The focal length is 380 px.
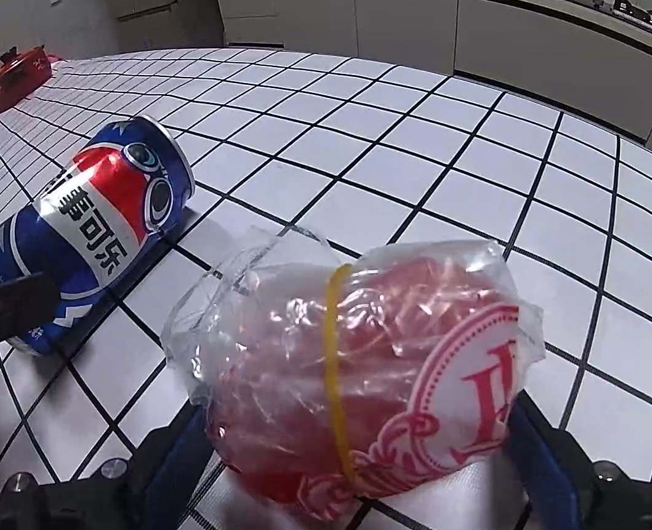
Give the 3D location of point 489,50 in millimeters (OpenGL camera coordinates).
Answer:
(561, 777, -1102)

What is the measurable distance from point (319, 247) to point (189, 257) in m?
0.061

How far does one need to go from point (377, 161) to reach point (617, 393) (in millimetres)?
160

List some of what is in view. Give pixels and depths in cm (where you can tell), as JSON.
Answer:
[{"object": "red pot", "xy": [19, 72]}, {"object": "can", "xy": [96, 232], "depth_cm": 12.7}]

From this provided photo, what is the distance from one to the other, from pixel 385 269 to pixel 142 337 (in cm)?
11.2

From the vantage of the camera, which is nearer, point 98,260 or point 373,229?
point 98,260

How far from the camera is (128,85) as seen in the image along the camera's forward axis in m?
0.366

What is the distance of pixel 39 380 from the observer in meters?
0.135

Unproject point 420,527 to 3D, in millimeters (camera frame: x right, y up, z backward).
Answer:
(26, -77, -89)

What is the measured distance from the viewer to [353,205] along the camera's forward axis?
17.7 centimetres

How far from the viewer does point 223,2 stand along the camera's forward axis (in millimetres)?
1639

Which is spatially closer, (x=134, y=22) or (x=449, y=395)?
(x=449, y=395)

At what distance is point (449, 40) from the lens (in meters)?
1.175

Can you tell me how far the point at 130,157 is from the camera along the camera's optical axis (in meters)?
0.137

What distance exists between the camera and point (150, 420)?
0.120m

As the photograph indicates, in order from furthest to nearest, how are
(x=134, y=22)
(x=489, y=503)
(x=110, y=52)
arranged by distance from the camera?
(x=110, y=52) → (x=134, y=22) → (x=489, y=503)

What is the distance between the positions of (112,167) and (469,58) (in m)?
1.410

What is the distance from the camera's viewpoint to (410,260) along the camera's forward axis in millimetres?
85
